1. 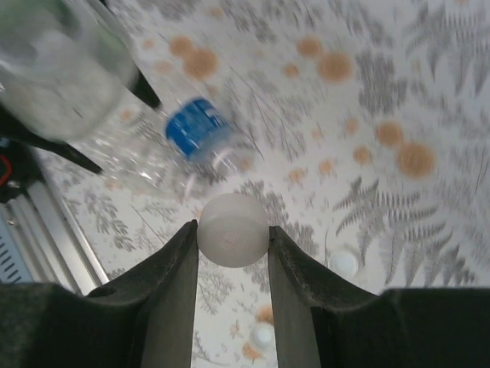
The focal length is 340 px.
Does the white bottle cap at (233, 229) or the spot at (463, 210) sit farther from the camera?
That would be the spot at (463, 210).
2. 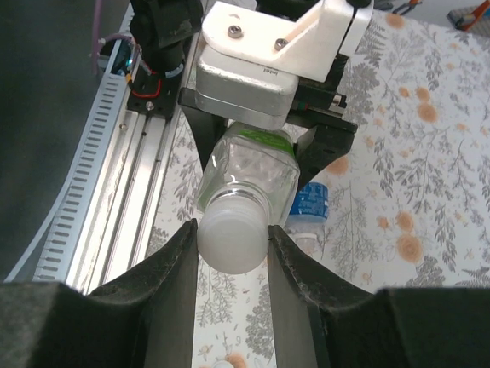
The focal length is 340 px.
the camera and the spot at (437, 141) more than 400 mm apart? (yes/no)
yes
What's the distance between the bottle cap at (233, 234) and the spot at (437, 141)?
roughly 579 mm
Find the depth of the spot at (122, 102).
Roughly 515 mm from the viewpoint.
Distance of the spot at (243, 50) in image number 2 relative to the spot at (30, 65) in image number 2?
About 519 mm, straight-line.
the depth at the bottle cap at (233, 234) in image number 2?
The bottle cap at (233, 234) in image number 2 sits about 137 mm away.
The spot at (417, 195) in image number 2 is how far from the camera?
It's roughly 546 mm from the lens.
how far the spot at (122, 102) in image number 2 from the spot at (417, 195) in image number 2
Close to 492 mm.
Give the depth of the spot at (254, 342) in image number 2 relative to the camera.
The depth is 424 mm.
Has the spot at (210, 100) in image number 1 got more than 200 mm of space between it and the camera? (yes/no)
yes
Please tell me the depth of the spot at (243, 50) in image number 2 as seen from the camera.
134 mm from the camera.
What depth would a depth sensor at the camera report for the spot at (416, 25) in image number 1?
Depth: 409 mm.
